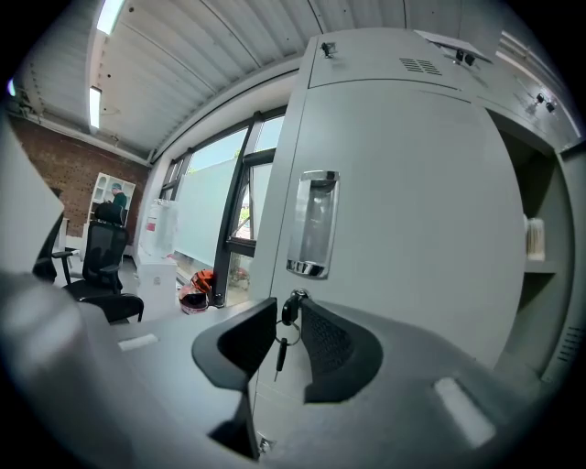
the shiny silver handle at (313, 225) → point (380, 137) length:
0.12 metres
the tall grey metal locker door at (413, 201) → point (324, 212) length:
0.08 metres
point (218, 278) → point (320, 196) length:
1.23 metres
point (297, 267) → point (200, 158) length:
2.54 metres
